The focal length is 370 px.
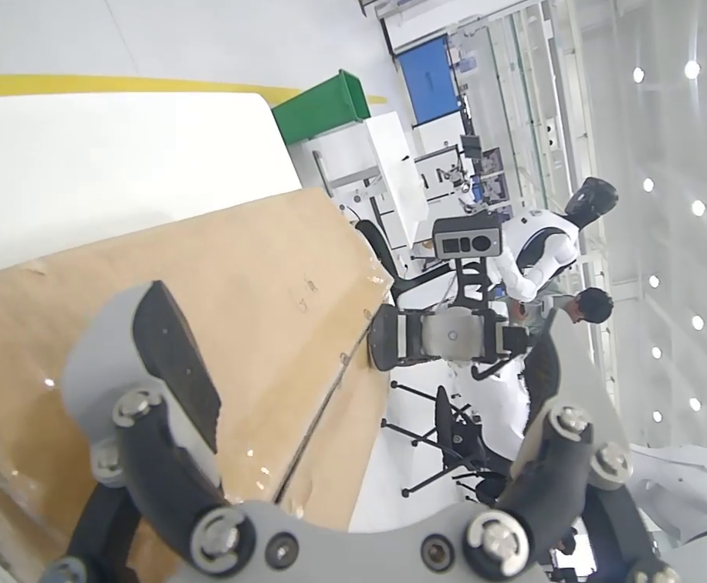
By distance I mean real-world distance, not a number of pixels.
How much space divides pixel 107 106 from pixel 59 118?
0.177 ft

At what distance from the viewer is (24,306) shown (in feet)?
0.36

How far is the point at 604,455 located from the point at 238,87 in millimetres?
2107

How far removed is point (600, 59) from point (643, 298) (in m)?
3.70

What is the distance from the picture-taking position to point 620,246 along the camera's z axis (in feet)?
18.48

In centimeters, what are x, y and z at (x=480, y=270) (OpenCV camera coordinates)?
(12.8, -2.1, 37.0)

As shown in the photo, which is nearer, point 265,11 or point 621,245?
point 265,11

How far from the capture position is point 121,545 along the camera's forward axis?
0.247ft

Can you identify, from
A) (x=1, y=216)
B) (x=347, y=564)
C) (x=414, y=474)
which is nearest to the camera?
(x=347, y=564)

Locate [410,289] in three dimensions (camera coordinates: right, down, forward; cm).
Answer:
(33.4, -1.4, 215.4)

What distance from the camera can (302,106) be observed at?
6.358 ft

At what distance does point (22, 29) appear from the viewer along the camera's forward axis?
892 millimetres

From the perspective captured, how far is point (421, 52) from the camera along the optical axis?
5.60m

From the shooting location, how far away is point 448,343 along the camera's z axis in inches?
13.35

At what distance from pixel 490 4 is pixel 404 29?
3.895 ft

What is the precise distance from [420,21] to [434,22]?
0.21 metres

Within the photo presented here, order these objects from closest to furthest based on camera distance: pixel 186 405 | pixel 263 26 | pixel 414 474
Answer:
pixel 186 405
pixel 263 26
pixel 414 474

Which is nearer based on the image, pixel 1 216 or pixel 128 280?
pixel 128 280

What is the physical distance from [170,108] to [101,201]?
15.8cm

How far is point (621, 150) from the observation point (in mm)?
5240

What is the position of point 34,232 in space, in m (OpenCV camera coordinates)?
(-0.229, -0.042, 0.257)

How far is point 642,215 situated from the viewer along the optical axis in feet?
17.76

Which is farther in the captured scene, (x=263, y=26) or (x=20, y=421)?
(x=263, y=26)
